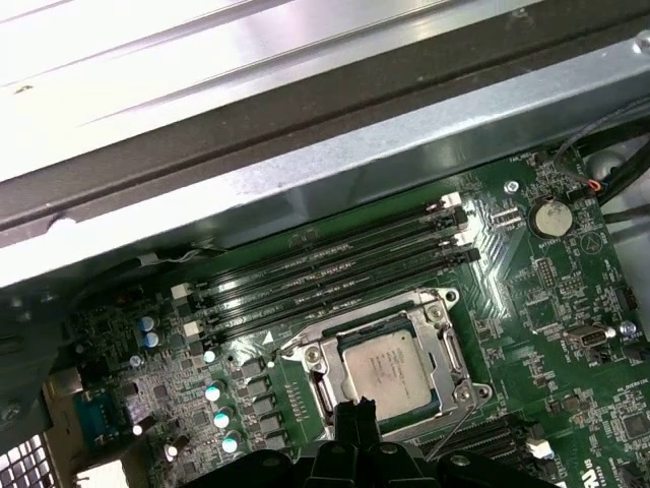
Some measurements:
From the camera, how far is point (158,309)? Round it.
roughly 22 centimetres
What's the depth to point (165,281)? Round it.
roughly 22 centimetres
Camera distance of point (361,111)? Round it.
roughly 8 centimetres
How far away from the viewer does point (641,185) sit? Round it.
roughly 24 centimetres
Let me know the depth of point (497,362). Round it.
roughly 22 centimetres
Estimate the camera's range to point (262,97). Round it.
roughly 7 centimetres
